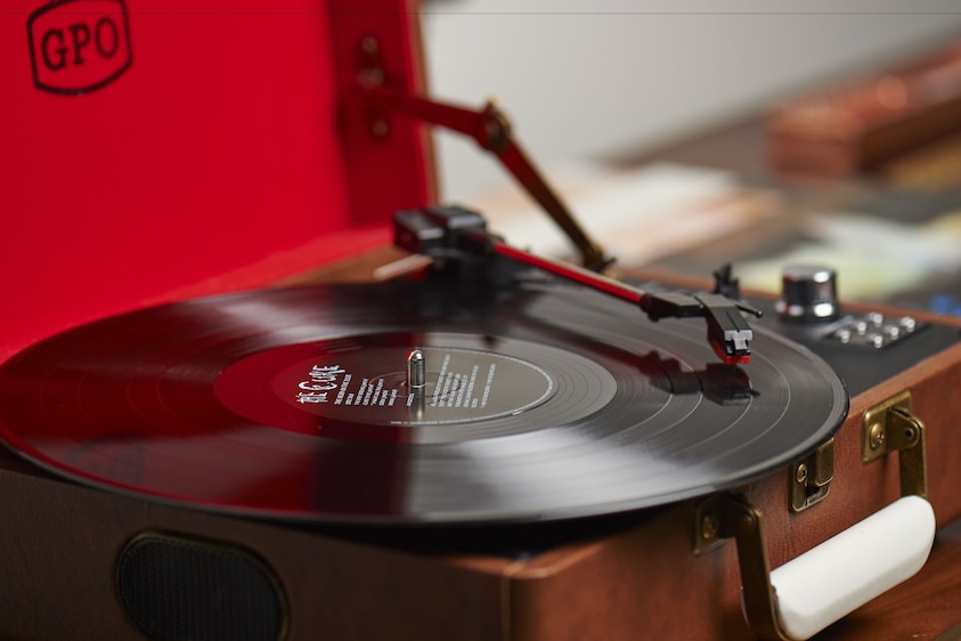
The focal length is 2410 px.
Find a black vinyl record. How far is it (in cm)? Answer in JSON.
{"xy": [398, 444], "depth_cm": 76.6}
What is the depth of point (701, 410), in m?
0.80
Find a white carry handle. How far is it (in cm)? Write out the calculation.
Pixel: (853, 567)
Opposite edges: (776, 618), (933, 513)
Apparent span = sqrt((933 - 776)^2 + (618 - 513)^2) = 189 px
Real span ≈ 6.3 cm
Distance = focal length * real span / apparent span = 2410 * 6.3 / 189 = 80.3 cm
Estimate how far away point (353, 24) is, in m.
1.09
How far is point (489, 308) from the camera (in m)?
0.93
